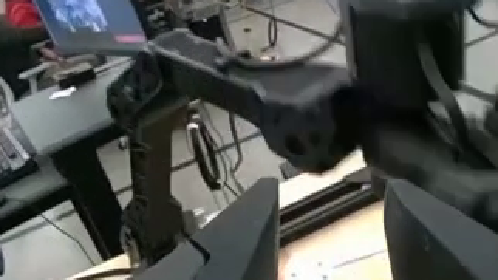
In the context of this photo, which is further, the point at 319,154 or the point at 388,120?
the point at 319,154

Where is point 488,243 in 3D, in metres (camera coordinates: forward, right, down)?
(0.073, 0.036, 0.015)

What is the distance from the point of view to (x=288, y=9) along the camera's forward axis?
18.397ft

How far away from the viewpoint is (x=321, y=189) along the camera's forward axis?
88.0 centimetres

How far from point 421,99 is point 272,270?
198 mm

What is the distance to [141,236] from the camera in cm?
71.2

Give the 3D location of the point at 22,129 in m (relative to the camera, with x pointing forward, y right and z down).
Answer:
(1.337, -0.581, -0.029)

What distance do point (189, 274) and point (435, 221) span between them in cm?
4.1

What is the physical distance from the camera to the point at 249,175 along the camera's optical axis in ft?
9.534

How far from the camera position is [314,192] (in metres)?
0.883

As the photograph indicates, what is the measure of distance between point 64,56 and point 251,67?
4.222 ft

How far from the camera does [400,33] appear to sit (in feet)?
0.816

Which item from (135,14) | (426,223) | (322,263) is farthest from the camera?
(135,14)

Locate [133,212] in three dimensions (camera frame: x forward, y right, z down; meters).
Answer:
(0.697, -0.154, 0.097)

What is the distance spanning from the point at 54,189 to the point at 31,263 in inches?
69.06

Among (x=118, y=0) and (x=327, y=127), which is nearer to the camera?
(x=327, y=127)

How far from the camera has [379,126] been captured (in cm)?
29.4

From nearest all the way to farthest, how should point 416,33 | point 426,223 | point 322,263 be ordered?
point 426,223 < point 416,33 < point 322,263

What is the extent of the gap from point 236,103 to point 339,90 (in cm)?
10.9

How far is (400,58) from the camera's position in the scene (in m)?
0.256

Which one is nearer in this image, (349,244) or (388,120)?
(388,120)

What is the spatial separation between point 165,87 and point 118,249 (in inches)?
34.30

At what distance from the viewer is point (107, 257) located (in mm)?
1273
